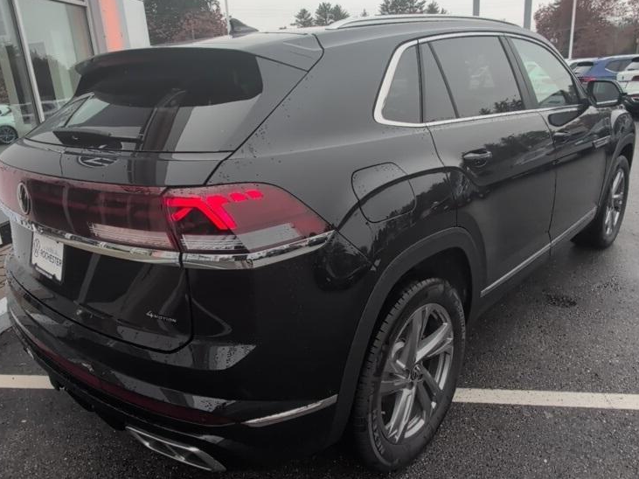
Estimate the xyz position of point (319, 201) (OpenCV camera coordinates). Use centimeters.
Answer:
(0, -12, 157)

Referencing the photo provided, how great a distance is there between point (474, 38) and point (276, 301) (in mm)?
1971

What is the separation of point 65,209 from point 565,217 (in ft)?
9.83

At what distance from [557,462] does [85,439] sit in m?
2.14

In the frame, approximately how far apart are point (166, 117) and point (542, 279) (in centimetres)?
337

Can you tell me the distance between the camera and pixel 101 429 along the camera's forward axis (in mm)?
2476

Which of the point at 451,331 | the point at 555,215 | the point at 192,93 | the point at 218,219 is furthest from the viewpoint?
the point at 555,215

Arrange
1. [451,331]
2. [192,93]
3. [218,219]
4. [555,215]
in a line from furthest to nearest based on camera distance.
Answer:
[555,215]
[451,331]
[192,93]
[218,219]

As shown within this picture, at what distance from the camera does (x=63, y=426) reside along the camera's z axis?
2.50 m

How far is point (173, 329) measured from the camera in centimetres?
153

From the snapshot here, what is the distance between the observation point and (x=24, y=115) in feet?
21.0

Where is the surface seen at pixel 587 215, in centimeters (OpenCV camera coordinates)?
(198, -18, 388)

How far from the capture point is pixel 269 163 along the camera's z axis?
1.51 meters

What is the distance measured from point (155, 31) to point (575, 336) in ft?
169

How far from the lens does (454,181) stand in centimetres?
215

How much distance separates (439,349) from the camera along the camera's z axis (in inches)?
90.3

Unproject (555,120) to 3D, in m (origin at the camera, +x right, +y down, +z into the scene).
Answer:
(1.41, -0.71, 3.12)

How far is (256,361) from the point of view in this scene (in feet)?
4.97

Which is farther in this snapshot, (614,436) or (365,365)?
(614,436)

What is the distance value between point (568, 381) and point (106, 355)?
2.33 metres

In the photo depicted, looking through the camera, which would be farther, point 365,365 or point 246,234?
point 365,365

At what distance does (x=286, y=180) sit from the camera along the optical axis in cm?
152

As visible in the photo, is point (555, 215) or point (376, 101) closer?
point (376, 101)
